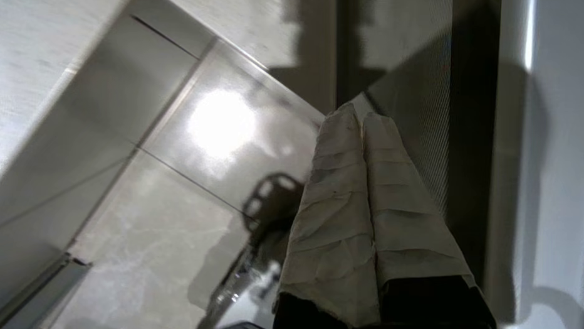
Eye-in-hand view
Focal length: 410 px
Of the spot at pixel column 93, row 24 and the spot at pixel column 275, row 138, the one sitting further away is the spot at pixel column 275, row 138.
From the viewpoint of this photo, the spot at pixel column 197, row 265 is 1.28 metres away.
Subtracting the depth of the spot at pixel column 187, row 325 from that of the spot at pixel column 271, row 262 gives -0.27 metres.
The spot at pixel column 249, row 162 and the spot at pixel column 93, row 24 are 0.87 metres apart.
